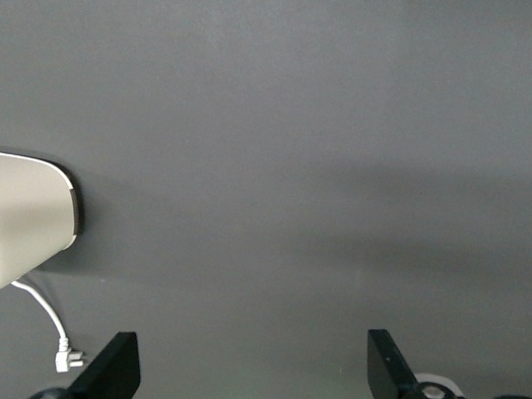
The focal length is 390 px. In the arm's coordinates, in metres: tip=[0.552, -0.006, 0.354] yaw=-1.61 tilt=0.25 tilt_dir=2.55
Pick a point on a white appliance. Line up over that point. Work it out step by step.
White appliance: pixel (2, 227)
Going straight down, the gripper lands at: (307, 173)
Offset right in the picture: about -0.321 m
Offset up in the picture: about -0.033 m
Picture right, in the arm's axes = (cos(yaw), sin(yaw)) = (cos(-1.61), sin(-1.61)) = (-0.039, -0.999)
Picture up, in the arm's axes = (-sin(yaw), cos(yaw)) = (0.999, -0.039)
Move = offset right * picture right + offset up * picture up = -0.321 * (-0.039, -0.999) + (-0.033) * (0.999, -0.039) = (-0.020, 0.322) m
New position = tip + move = (0.552, -0.006) + (-0.020, 0.322) = (0.532, 0.316) m
Length of the move = sqrt((-0.020)^2 + 0.322^2) = 0.323 m
Lined up already (within 0.02 m)? 0.323 >= 0.02, so no
